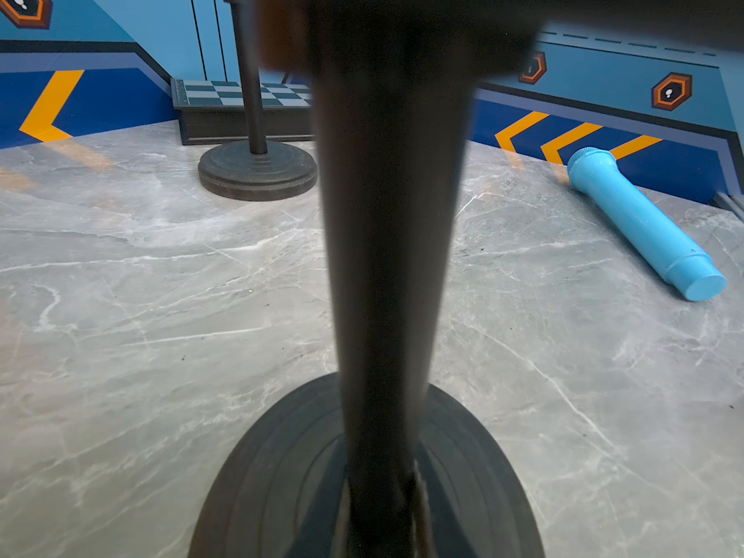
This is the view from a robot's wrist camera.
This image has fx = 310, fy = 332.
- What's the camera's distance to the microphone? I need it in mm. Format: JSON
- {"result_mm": 288}
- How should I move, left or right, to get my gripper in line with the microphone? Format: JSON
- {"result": "right"}
